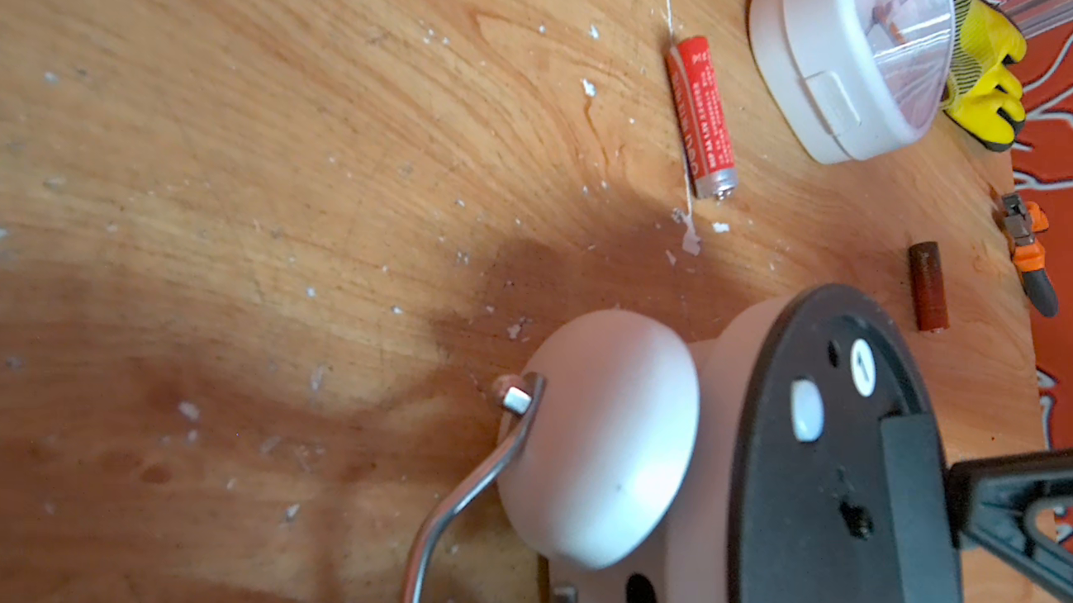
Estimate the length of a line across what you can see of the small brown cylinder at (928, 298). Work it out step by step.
Actual size ≈ 4.9 cm
Edges: (921, 242), (933, 331)
Apparent size = √((933 - 921)² + (331 - 242)²) = 90 px
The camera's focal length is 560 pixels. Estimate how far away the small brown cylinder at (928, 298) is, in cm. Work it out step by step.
Depth = focal length × actual size / apparent size = 560 × 4.9 / 90 = 30.5 cm
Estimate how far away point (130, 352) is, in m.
0.087
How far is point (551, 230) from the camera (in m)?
0.148
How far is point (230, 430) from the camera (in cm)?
9.5
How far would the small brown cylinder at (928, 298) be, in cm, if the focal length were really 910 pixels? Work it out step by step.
Depth = focal length × actual size / apparent size = 910 × 4.9 / 90 = 49.5 cm
